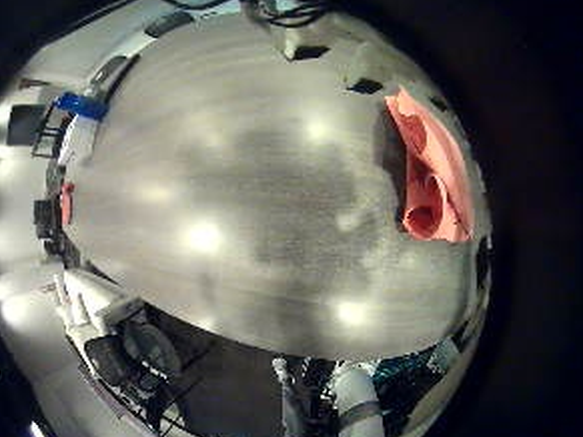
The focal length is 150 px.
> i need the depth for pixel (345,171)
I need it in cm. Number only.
21.2
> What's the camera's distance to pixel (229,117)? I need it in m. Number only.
0.211
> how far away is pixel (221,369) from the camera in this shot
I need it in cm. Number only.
87.1
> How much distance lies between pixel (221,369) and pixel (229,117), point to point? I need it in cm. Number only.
180.8
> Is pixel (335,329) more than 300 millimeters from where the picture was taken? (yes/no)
no
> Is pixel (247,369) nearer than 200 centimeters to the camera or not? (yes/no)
yes
